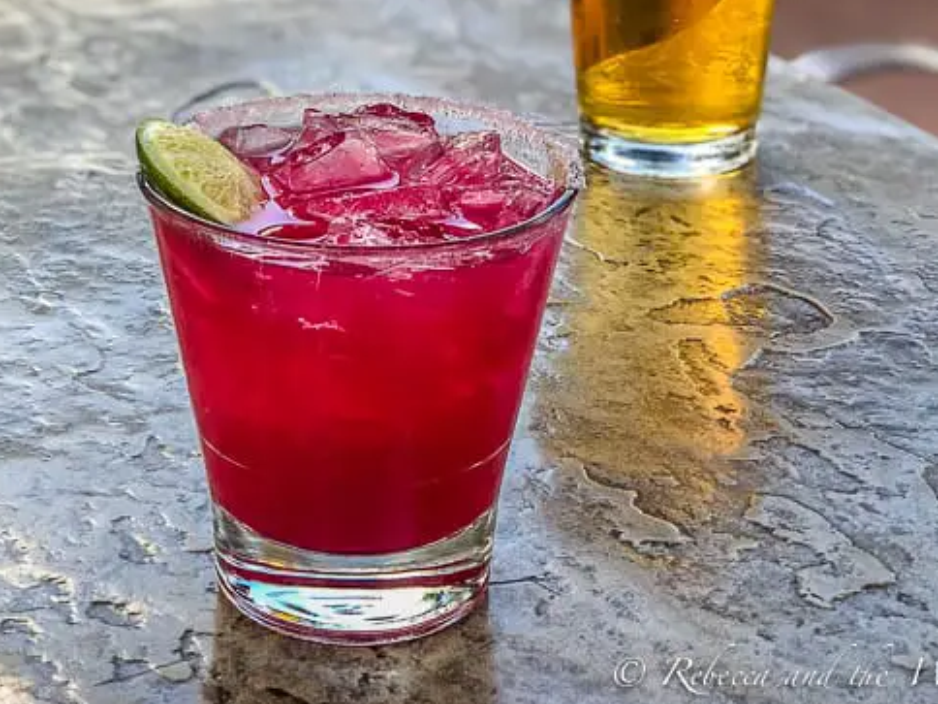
Judging true size, the larger of the thick glass base located at 353,584 and the clear drinking glass located at 359,394 is the clear drinking glass.
The object referred to as the glass rim located at 388,247 is roughly 9.6cm long.
